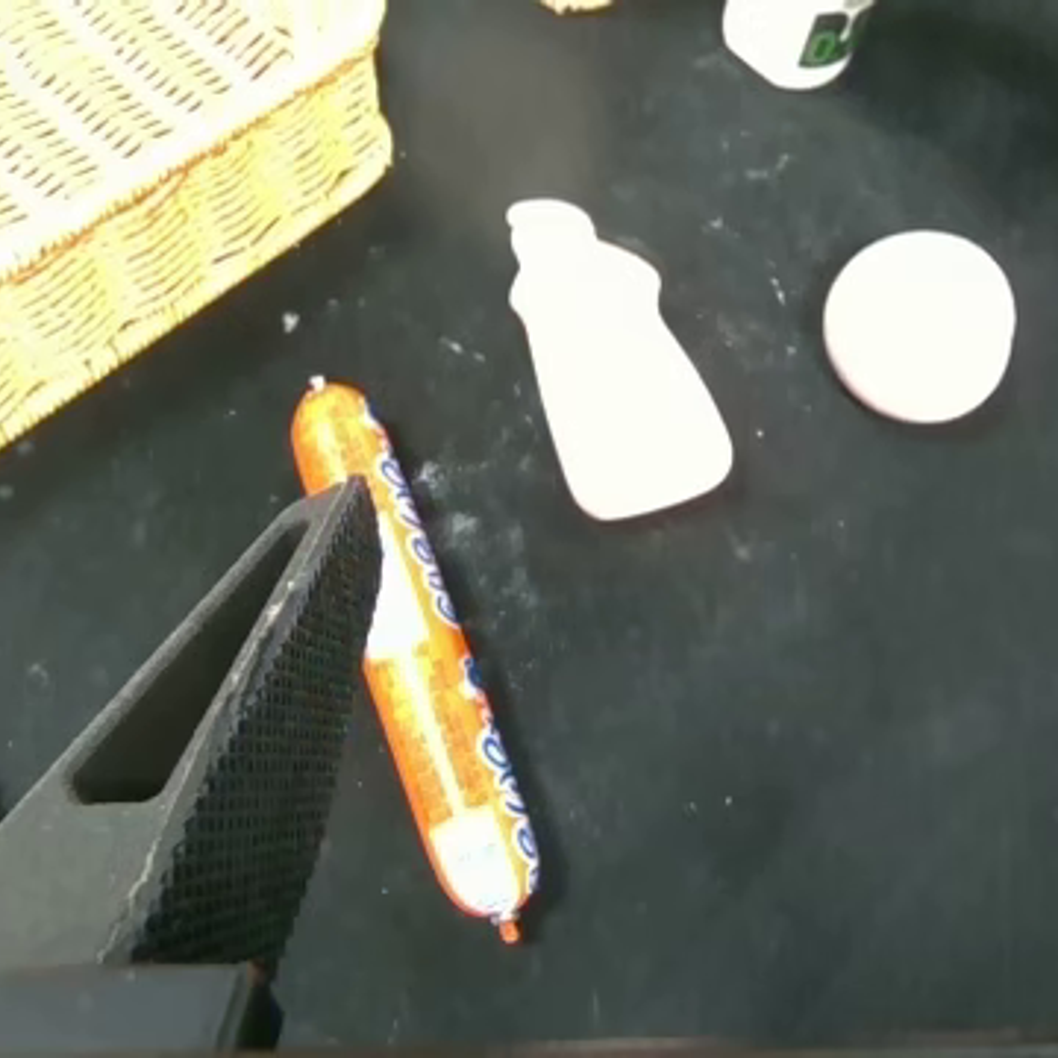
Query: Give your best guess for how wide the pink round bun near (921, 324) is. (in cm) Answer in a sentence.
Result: A grasp on the pink round bun near (921, 324) requires a jaw opening of about 6.6 cm.
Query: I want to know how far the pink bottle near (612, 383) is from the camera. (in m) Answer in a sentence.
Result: The pink bottle near (612, 383) appears at a camera distance of 0.308 m.
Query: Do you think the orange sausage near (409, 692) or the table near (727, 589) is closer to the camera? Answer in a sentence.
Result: Weighing the orange sausage near (409, 692) against the table near (727, 589) for camera distance, the nearer is the orange sausage.
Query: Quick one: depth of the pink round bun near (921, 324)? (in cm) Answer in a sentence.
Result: The estimated depth of the pink round bun near (921, 324) from the camera is 33.1 cm.
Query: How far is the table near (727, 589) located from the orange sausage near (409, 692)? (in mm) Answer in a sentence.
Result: A string stretched from the table near (727, 589) to the orange sausage near (409, 692) would measure 108 mm.
